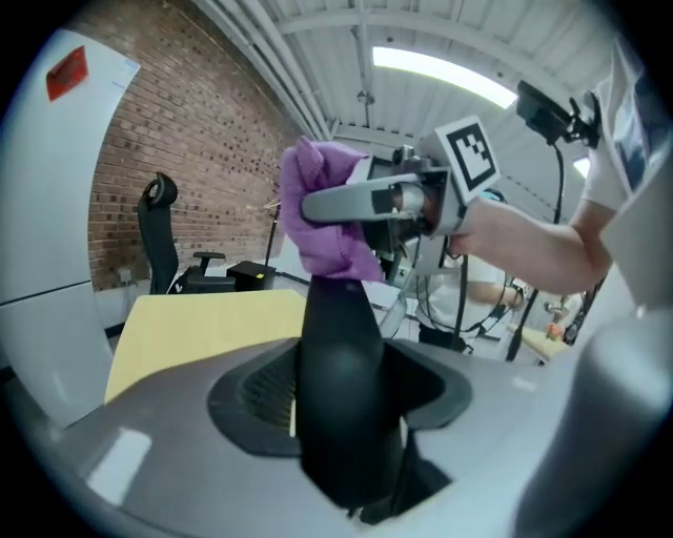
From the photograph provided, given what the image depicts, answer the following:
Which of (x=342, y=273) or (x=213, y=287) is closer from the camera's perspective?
(x=342, y=273)

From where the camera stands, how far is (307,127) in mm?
1929

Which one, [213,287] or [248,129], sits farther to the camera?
[248,129]

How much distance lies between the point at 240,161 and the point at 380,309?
299.2 cm

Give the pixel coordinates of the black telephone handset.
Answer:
[334,357]

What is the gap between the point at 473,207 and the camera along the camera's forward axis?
11.3cm

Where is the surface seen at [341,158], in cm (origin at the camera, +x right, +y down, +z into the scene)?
(0.2, -8.2, 11.0)

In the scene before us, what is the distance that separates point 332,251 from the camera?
0.13 meters

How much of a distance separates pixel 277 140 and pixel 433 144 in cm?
233.6

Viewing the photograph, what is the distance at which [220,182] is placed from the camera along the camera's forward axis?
1196 mm

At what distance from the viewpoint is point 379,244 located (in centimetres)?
18.7

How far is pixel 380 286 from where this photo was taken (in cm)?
276.7

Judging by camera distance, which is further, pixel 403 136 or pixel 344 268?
pixel 403 136

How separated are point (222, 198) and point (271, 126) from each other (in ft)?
3.52

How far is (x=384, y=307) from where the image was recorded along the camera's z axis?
9.128 ft

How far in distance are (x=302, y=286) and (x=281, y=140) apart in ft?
7.32

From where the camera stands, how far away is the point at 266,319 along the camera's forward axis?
0.43 m

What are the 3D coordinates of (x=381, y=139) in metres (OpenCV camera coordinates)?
(0.665, -1.955, 2.083)
